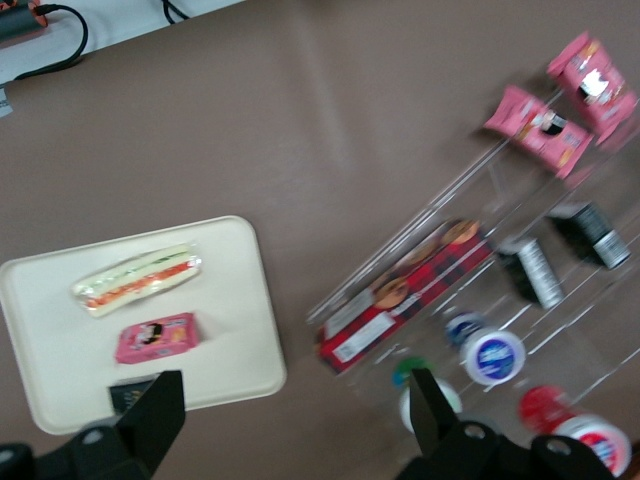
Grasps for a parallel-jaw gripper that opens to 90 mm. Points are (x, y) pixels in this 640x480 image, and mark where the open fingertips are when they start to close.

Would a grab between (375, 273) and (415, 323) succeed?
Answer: Yes

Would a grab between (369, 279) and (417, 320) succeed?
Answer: Yes

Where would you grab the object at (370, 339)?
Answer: [[377, 274], [417, 320]]

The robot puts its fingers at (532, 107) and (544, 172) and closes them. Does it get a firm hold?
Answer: No

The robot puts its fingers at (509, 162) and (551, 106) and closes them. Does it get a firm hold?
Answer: Yes

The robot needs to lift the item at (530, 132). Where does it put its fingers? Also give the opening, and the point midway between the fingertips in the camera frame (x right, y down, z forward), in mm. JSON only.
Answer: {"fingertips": [[516, 168], [555, 107]], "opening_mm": 90, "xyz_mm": [273, -132, 492]}

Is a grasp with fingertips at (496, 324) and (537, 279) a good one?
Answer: No

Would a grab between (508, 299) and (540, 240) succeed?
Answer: Yes

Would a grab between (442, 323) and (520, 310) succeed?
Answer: No

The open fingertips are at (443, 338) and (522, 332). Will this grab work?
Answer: Yes

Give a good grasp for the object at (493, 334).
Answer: [[457, 374], [510, 321]]

